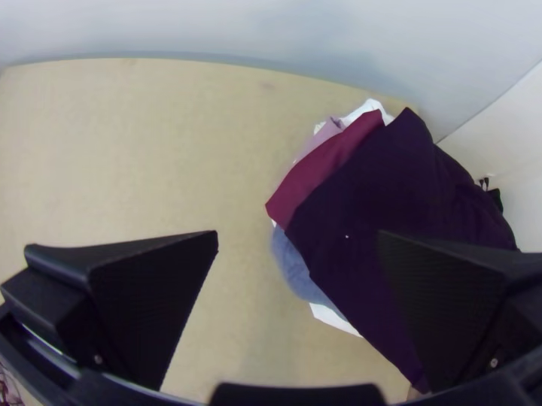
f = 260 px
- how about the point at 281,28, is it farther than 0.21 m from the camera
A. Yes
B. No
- A. Yes
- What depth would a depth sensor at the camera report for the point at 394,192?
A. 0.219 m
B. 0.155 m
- A. 0.219 m
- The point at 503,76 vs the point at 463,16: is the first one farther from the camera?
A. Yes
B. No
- A. Yes
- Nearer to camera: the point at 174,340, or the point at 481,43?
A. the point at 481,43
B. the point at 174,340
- B. the point at 174,340
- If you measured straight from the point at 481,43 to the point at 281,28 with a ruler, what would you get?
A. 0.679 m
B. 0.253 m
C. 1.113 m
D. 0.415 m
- D. 0.415 m
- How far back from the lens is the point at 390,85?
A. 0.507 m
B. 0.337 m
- A. 0.507 m
